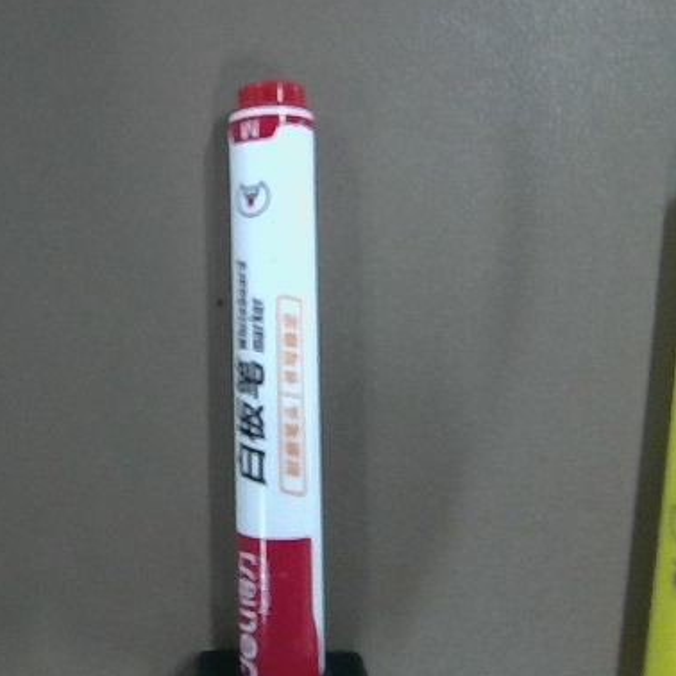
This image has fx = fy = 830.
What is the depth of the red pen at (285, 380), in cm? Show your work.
True span ≈ 1.4 cm
Opposite edges: (236, 382), (320, 380)
Span in pixels = √((320 − 236)² + (382 − 380)²) = 84 px
Distance from the camera = focal length × true span ÷ span in pixels = 830 × 1.4 ÷ 84 = 13.8 cm
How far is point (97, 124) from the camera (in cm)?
16.2
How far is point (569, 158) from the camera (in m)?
0.162
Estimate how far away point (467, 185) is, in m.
0.162
